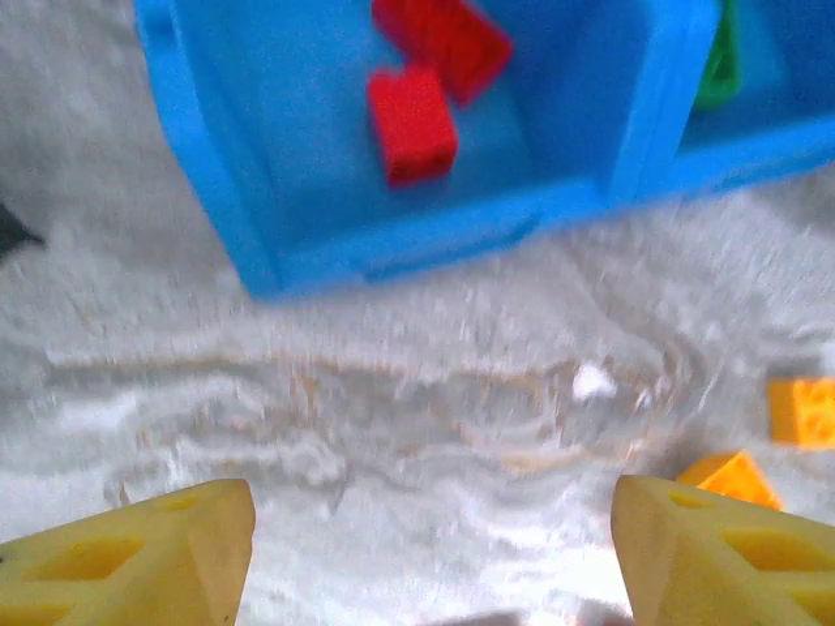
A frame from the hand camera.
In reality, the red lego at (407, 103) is 3.3 cm wide.
